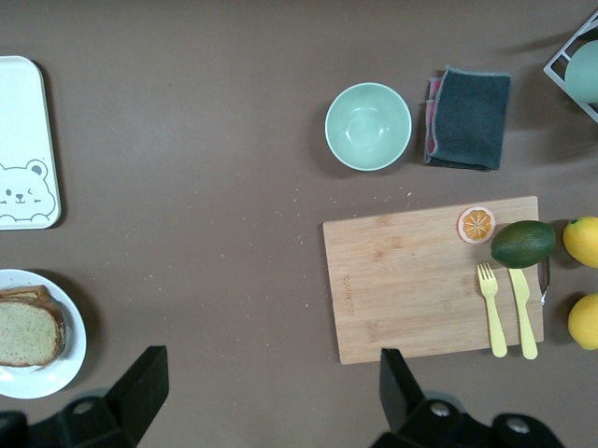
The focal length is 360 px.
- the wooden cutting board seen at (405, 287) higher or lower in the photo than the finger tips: Higher.
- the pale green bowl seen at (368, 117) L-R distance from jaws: Right 114 mm.
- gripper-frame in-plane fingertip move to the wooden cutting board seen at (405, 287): Right 180 mm, then down 84 mm.
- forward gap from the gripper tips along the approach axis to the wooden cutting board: 398 mm.
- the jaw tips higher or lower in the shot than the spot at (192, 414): Higher.
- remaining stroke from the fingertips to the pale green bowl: 392 mm.
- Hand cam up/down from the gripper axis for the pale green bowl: Up.
